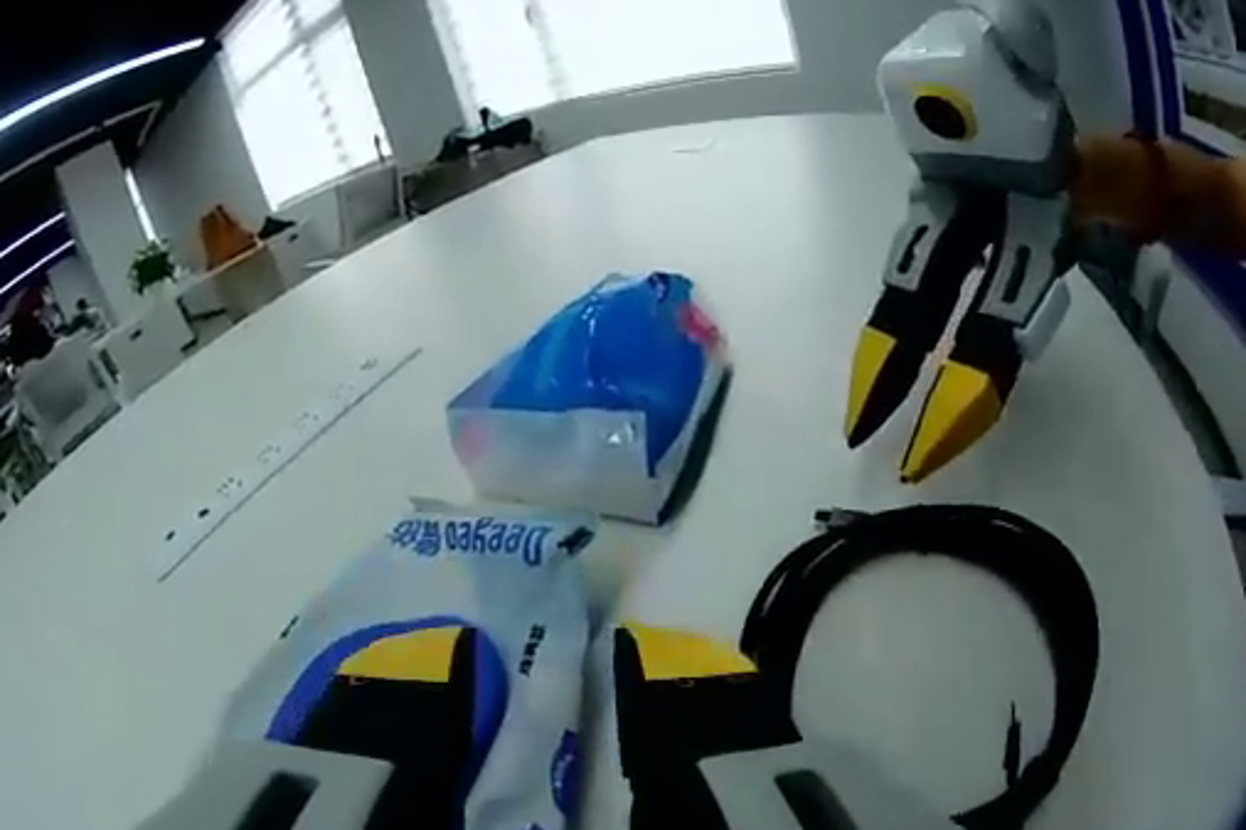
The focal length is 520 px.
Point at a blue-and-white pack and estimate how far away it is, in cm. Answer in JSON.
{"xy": [579, 424], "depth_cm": 20.8}
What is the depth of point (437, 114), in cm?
278.8
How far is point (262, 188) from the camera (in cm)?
400.6
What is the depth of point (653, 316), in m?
0.245
